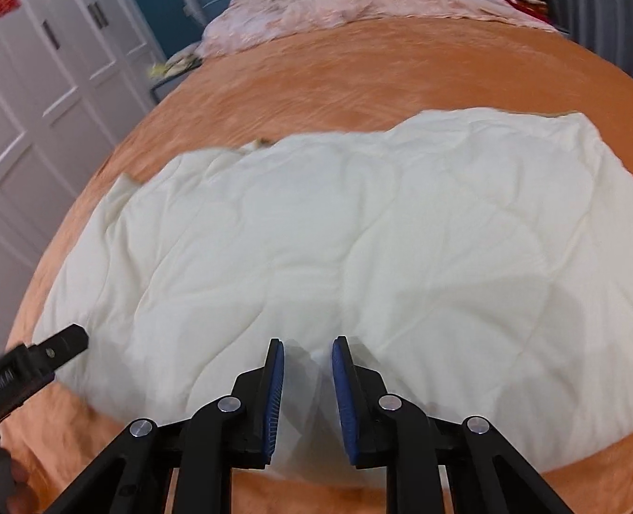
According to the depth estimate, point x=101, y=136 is 110.6 cm from the camera.
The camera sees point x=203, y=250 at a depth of 17.9 cm.
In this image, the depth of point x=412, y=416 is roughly 6.7 cm.
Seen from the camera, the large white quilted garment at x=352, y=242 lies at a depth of 15.7 cm.
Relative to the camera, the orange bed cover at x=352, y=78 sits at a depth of 43.8 cm.
